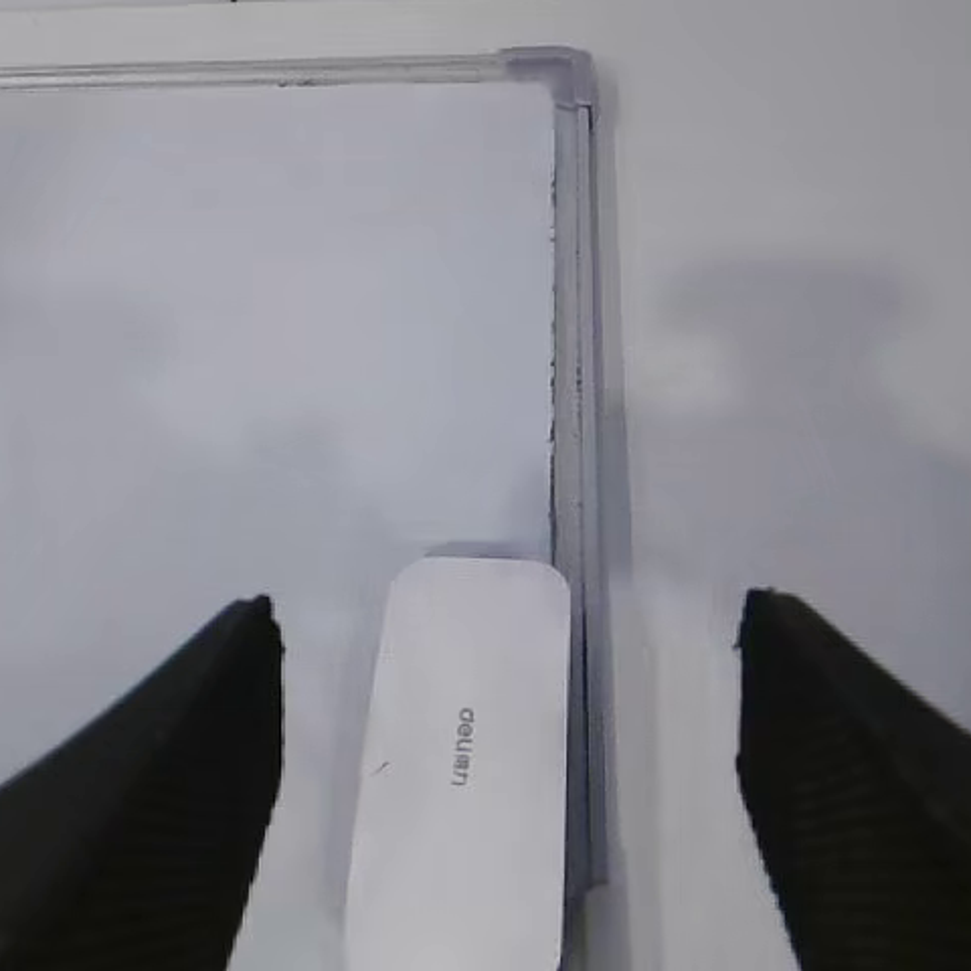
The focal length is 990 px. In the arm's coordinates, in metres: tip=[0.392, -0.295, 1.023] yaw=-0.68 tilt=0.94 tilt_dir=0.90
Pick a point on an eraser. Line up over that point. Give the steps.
Eraser: pixel (464, 759)
Going straight down, the gripper lands at: (508, 859)
Offset right in the image ≈ -0.013 m
Offset up in the image ≈ 0.029 m
Image right, in the arm's axes = (cos(yaw), sin(yaw)) = (cos(-0.68), sin(-0.68)) = (0.778, -0.629)
Image up, in the arm's axes = (-sin(yaw), cos(yaw)) = (0.629, 0.778)
Move = offset right × image right + offset up × image up = -0.013 × (0.778, -0.629) + 0.029 × (0.629, 0.778) = (0.008, 0.031) m
Goal = tip + move = (0.392, -0.295) + (0.008, 0.031) = (0.400, -0.264) m
Distance to move = √(0.008² + 0.031²) = 0.032 m
Lined up already (within 0.02 m)? 0.032 ≥ 0.02, so no
